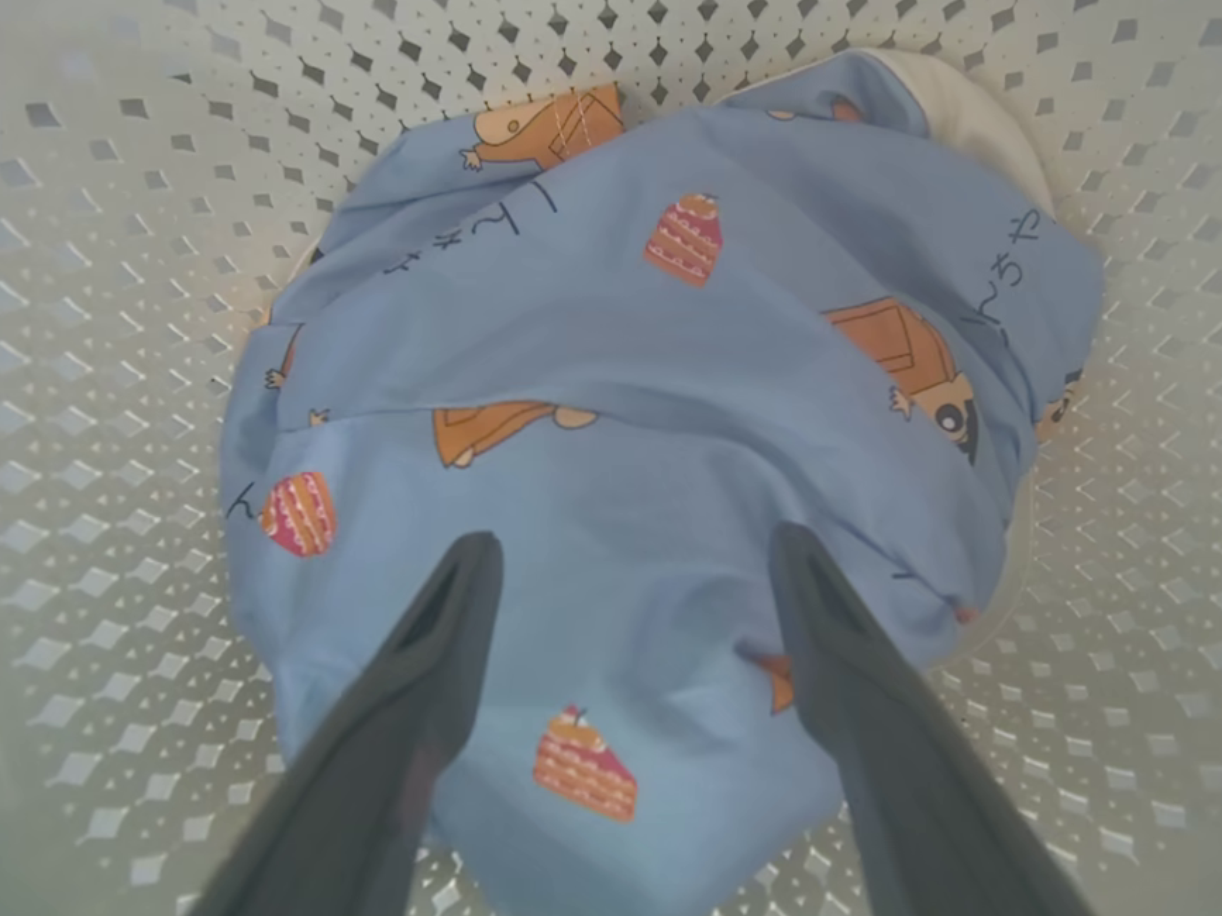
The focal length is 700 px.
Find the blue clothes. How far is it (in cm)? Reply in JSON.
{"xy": [657, 355], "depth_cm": 14.3}
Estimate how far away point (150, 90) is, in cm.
14.4
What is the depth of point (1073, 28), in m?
0.15
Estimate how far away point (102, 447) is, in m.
0.16
